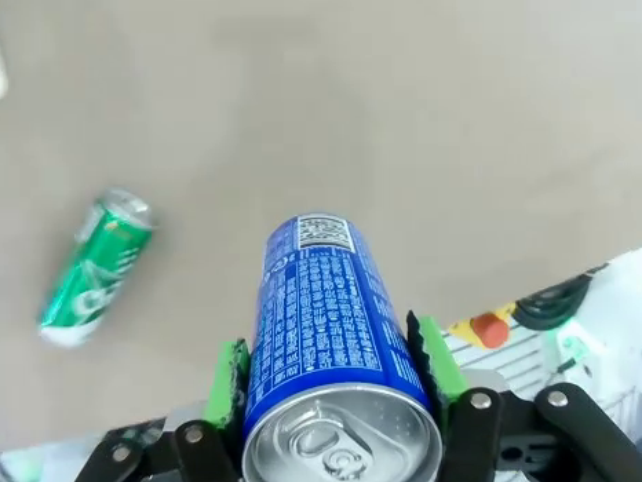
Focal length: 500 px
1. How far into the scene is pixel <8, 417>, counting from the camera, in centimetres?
43.9 centimetres
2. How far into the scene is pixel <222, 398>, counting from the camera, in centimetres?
12.1 centimetres
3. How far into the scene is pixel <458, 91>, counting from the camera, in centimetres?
41.8 centimetres
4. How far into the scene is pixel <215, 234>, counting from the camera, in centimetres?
42.0 centimetres
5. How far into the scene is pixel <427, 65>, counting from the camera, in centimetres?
40.5 centimetres
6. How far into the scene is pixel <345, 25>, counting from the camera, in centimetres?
38.1 centimetres
